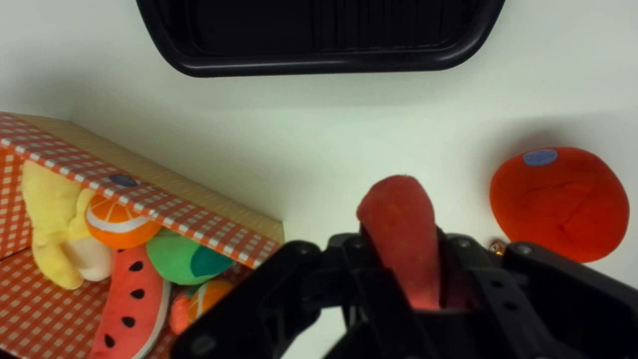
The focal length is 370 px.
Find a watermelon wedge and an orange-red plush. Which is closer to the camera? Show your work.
Watermelon wedge: at (138, 302), depth ≈ 30.9 cm
Orange-red plush: at (559, 202), depth ≈ 22.4 cm
Depths: 22.4 < 30.9
Closer to the camera: orange-red plush
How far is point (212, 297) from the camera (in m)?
0.29
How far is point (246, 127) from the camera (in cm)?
31.5
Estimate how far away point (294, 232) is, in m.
0.34
